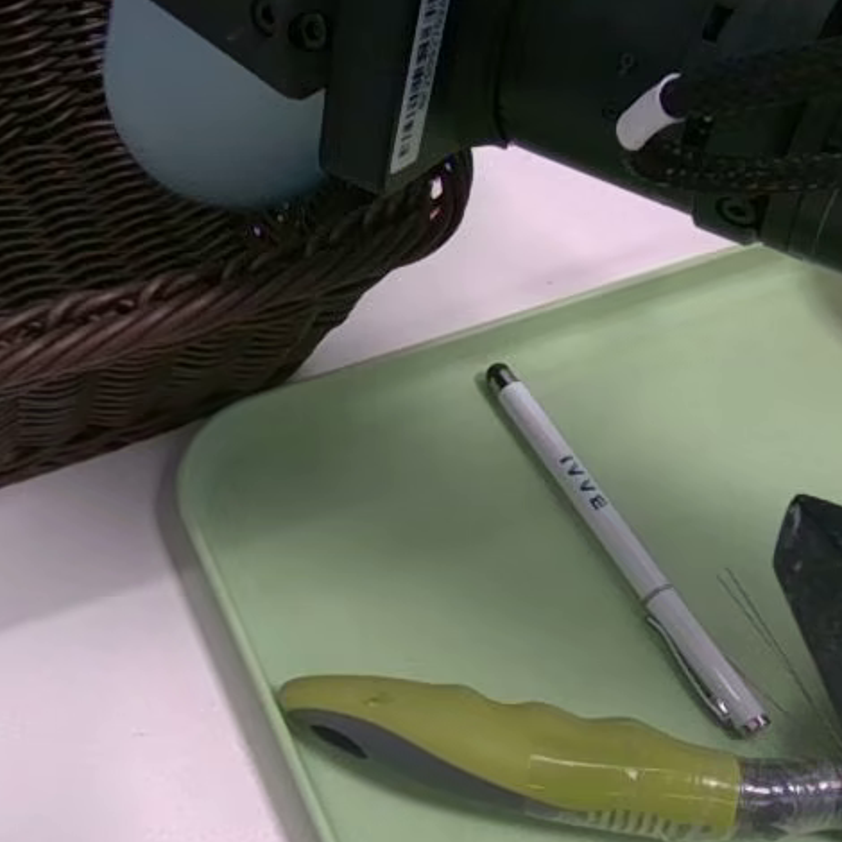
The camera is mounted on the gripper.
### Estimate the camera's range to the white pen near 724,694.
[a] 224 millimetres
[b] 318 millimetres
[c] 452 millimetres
b

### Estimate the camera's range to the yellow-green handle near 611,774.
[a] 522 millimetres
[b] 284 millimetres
b

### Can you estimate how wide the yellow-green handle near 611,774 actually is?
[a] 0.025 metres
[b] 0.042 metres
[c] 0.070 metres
a

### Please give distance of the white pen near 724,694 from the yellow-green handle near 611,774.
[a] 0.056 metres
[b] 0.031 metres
a

